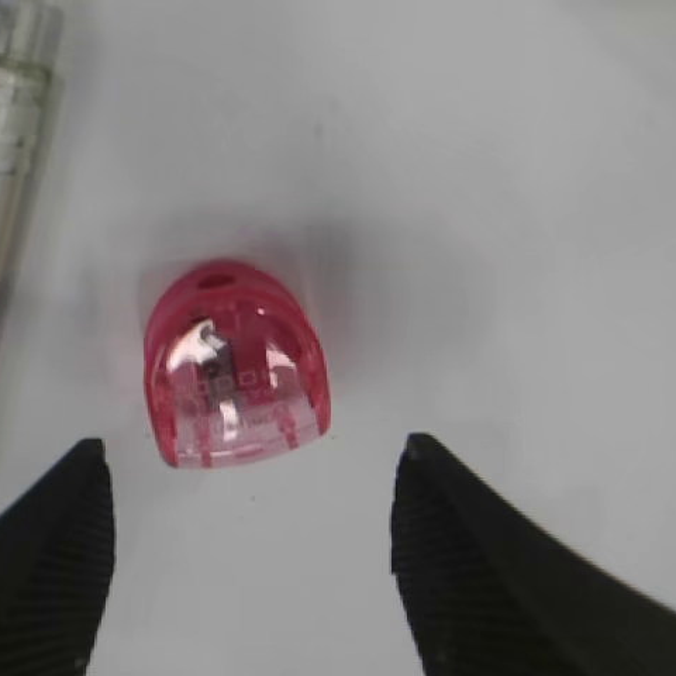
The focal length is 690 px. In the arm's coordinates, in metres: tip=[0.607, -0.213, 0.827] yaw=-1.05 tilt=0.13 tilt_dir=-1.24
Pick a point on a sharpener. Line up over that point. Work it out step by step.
Sharpener: at (238, 366)
Where the gripper would land: (237, 396)
Gap right in the image ≈ 0.000 m
Gap up in the image ≈ 0.007 m
Image right, in the arm's axes = (cos(yaw), sin(yaw)) = (cos(-1.05), sin(-1.05)) = (0.498, -0.867)
Image up, in the arm's axes = (-sin(yaw), cos(yaw)) = (0.867, 0.498)
Move = gap right × image right + gap up × image up = 0.000 × (0.498, -0.867) + 0.007 × (0.867, 0.498) = (0.006, 0.003) m
New position = tip + move = (0.607, -0.213) + (0.006, 0.003) = (0.613, -0.210) m
Length of the move = √(0.006² + 0.003²) = 0.007 m
Lined up to begin with (within 0.02 m)? 0.007 < 0.02, so yes
